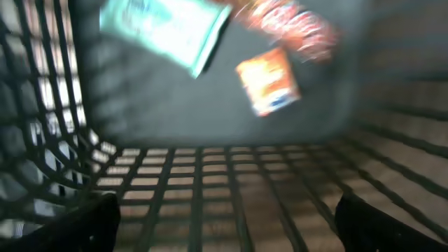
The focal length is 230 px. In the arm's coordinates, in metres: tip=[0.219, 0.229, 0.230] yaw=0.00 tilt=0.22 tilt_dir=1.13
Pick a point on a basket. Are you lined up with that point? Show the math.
Basket: at (210, 183)
Going straight down, the gripper lands at: (209, 109)
Gap right in the image: about -0.002 m
Gap up in the image: about -0.059 m
Image right, in the arm's axes = (cos(yaw), sin(yaw)) = (cos(0.00), sin(0.00)) = (1.000, 0.000)
Image up, in the arm's axes = (-sin(yaw), cos(yaw)) = (0.000, 1.000)
Move = gap right * image right + gap up * image up = -0.002 * (1.000, 0.000) + (-0.059) * (0.000, 1.000) = (-0.002, -0.059) m
Goal = tip + move = (0.219, 0.229) + (-0.002, -0.059) = (0.217, 0.170) m
Length of the move = sqrt((-0.002)^2 + (-0.059)^2) = 0.059 m
Lined up (within 0.02 m)? 0.059 >= 0.02, so no
